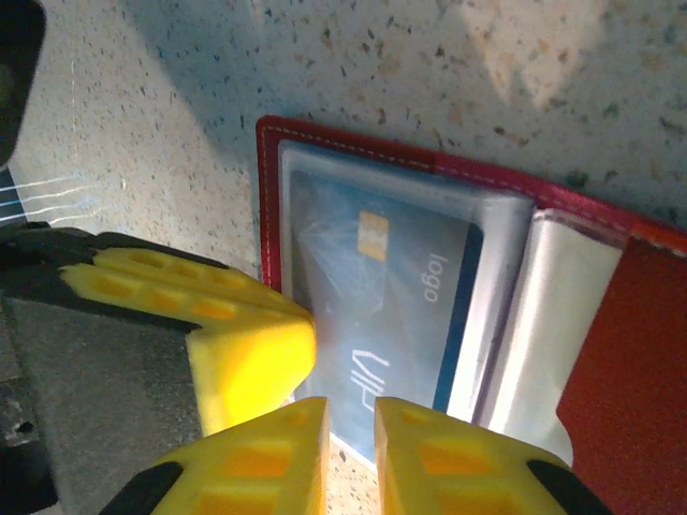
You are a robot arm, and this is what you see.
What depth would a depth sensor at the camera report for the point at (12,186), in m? Approximately 0.472 meters.
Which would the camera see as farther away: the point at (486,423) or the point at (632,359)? The point at (486,423) lies farther out.
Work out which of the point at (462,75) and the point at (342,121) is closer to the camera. Looks like the point at (462,75).
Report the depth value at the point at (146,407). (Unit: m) Approximately 0.091 meters.
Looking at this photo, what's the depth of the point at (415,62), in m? 0.090 meters.
